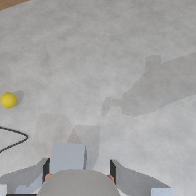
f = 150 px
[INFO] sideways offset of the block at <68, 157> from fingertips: Left by 0.8 inches.
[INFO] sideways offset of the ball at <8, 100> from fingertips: Left by 6.8 inches.
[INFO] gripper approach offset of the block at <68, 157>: 4.0 inches.
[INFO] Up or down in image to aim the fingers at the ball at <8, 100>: Up.
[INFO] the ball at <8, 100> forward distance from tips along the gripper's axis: 8.3 inches.
